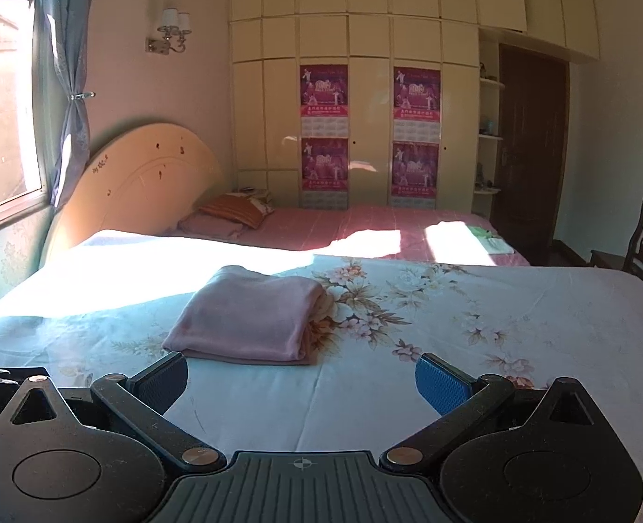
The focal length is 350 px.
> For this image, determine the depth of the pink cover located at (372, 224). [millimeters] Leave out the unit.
2024
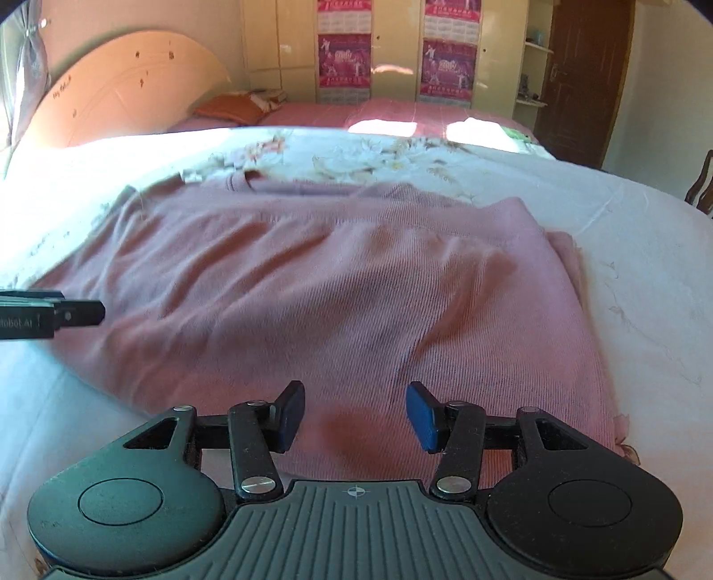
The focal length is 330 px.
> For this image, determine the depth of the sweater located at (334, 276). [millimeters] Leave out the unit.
211
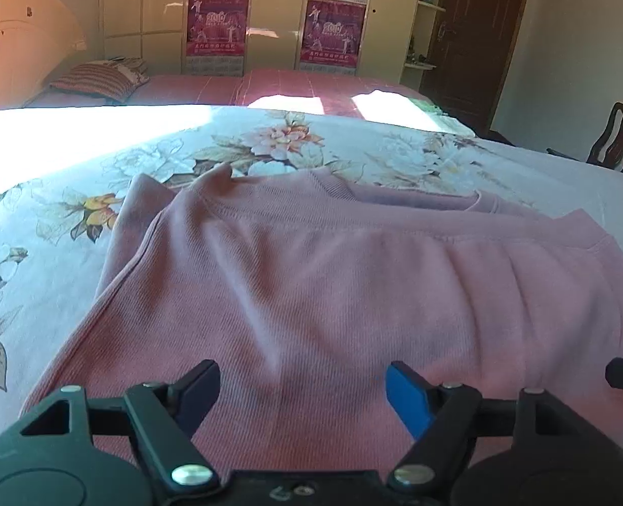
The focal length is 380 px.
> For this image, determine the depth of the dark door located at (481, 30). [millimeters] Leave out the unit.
2638
